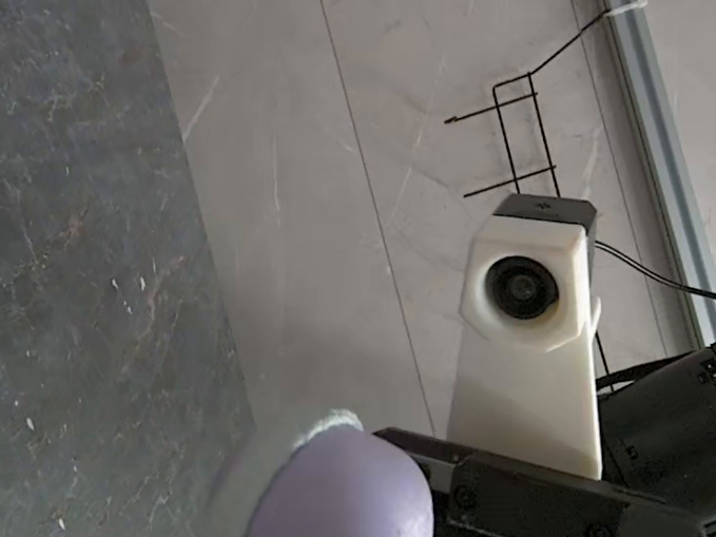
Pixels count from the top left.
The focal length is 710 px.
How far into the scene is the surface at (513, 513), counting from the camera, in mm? It's about 216 millimetres away.
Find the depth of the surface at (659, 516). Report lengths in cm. 19.5 centimetres, roughly.
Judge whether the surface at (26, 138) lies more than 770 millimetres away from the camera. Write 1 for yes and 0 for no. 0
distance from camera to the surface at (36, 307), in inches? Close to 16.4 inches.
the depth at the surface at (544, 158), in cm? Close to 76.4 centimetres.
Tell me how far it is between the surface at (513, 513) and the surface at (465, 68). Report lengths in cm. My estimate is 61.9 centimetres.
